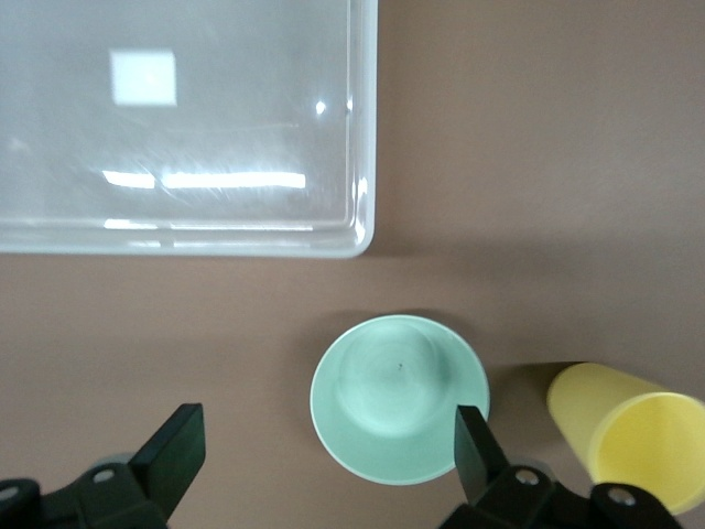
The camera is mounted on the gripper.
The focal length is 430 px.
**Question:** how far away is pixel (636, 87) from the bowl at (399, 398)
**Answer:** 28.5 cm

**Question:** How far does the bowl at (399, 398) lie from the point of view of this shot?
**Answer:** 33.0 cm

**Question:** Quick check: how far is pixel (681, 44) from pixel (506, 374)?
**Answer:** 26.5 cm

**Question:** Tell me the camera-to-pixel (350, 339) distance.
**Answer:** 32.2 cm

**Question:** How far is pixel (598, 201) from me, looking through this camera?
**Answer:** 31.1 cm

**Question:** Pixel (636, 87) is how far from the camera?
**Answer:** 30.1 cm

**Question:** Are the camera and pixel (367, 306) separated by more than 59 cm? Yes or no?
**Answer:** no

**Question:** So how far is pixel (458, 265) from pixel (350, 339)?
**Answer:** 9.8 cm

